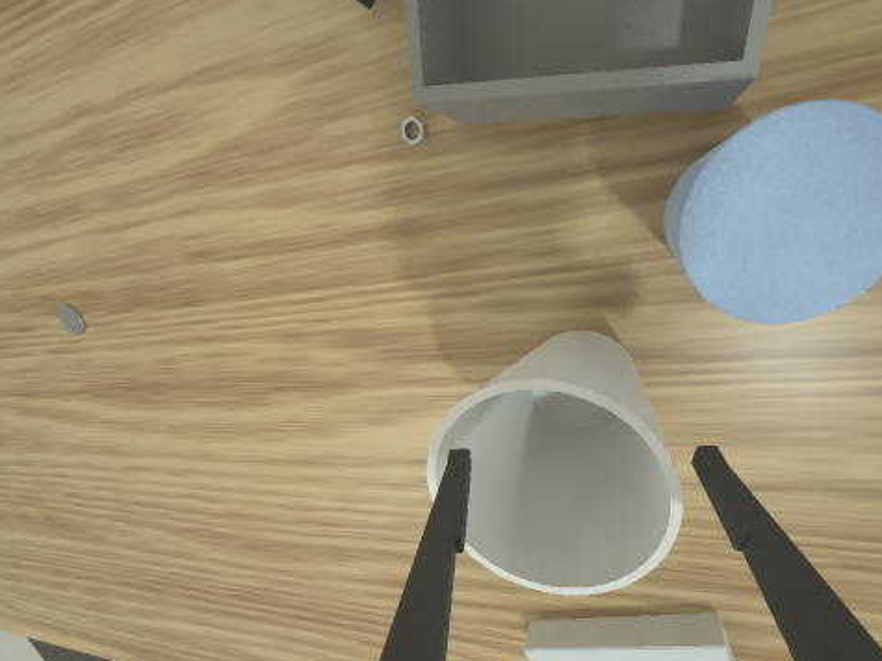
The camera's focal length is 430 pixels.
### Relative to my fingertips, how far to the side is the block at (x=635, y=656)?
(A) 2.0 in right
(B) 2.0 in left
(A)

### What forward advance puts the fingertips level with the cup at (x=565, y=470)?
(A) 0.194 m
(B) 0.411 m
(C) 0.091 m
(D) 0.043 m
(D)

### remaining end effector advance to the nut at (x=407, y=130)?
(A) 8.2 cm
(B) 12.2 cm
(B)

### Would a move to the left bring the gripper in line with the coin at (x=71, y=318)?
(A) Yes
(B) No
(A)

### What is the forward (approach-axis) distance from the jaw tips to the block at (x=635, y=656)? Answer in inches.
0.7 in

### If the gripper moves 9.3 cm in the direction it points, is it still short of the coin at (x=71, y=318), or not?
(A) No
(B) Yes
(B)

